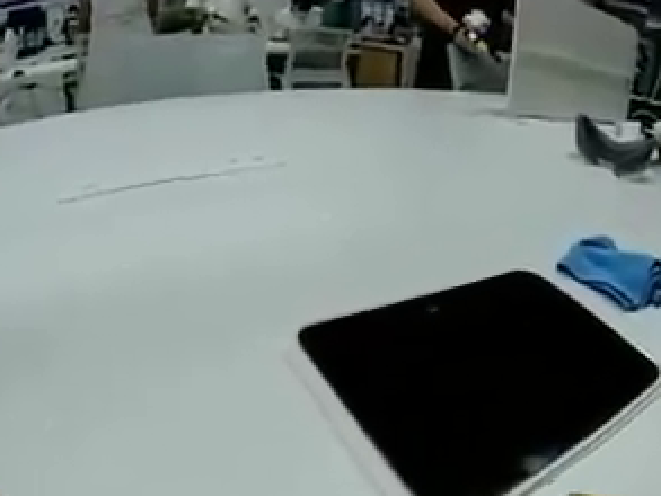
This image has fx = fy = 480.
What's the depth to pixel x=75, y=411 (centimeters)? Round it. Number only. 24
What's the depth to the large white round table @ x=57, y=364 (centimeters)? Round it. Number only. 28
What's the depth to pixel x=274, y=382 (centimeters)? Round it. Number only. 28
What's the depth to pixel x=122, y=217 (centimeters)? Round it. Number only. 50
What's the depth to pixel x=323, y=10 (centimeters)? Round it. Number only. 374
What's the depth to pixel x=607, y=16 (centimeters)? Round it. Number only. 119
